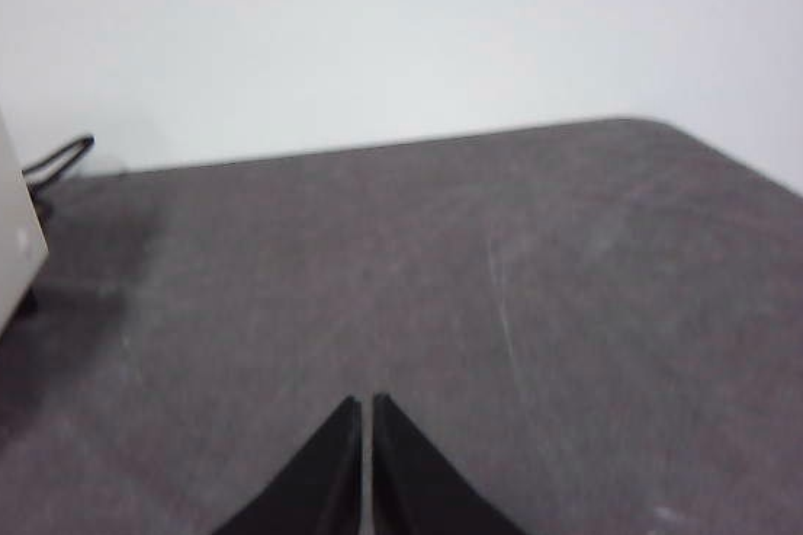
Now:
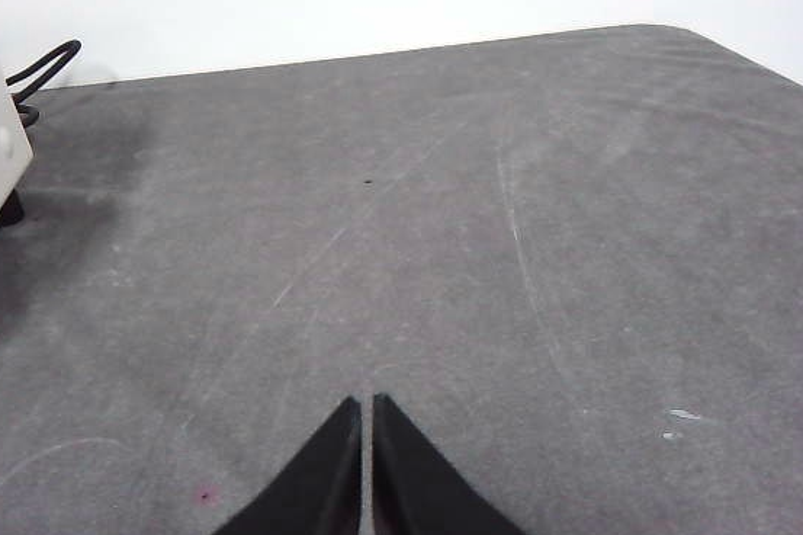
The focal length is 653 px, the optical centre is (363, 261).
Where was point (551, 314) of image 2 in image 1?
[540, 411]
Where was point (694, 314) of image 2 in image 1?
[676, 412]
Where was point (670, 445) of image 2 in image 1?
out of view
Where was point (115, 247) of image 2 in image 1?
[125, 341]
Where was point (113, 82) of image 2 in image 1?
[125, 173]
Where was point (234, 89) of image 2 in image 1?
[239, 180]
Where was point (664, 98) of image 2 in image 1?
[645, 192]
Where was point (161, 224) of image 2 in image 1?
[169, 317]
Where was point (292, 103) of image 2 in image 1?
[294, 195]
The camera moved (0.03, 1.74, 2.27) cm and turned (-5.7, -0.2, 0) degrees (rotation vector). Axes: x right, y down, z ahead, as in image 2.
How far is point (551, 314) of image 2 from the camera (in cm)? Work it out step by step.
Same point in image 1: (540, 411)
Lens distortion: small
Without the rotation = (540, 411) rotated by (5.7, 0.2, 0) degrees = (539, 344)
Shift in y = 344 - 314 = 30 px
Pixels from centre = 344 - 261 = 83 px
Depth = (focal length * move down - pixels from centre * move ahead) / shift = (653 * 1.74 - 83 * 2.27) / 30 = (1136.22 - 188.41) / 30 = 947.81 / 30 = 31.6 cm
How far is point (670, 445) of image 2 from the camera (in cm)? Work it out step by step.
Same point in image 1: out of view, so can't triangulate
Depth ~ 25.6 cm
